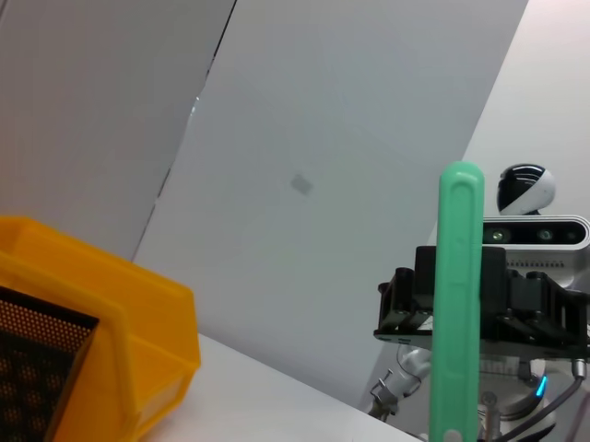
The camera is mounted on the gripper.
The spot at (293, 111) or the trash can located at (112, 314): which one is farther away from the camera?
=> spot at (293, 111)
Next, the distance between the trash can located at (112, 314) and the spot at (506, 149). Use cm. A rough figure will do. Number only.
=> 235
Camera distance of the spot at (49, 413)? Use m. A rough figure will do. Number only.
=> 0.31
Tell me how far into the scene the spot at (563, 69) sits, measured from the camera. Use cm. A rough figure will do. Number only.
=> 242
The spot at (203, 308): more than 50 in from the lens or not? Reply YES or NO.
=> NO
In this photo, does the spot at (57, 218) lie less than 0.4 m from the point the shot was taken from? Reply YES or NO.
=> NO
